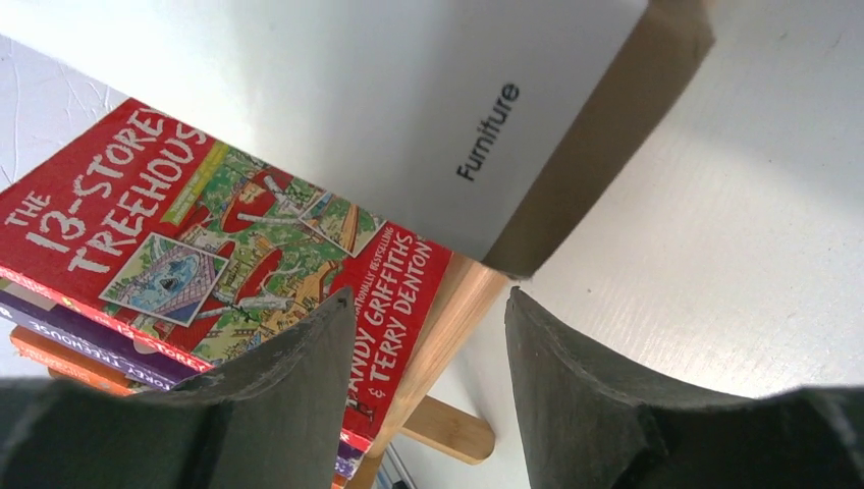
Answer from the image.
(1) How far past the fingertips, in the pointing direction, is the purple book near (46, 318)? Answer in a sentence.
Solution: Along the tool axis, the purple book near (46, 318) sits beyond the tool tip by 2 centimetres.
(2) Is the red book near (169, 236) less than 6 centimetres from where the fingers end?
Solution: nope
(3) Are my finger tips less than 41 centimetres off from the orange book near (64, 361)?
Solution: yep
(4) Please say if the purple book near (46, 318) is on the left or right of the tool. Answer in a sentence.
Solution: In the photo, the purple book near (46, 318) is found to the left of the gripper.
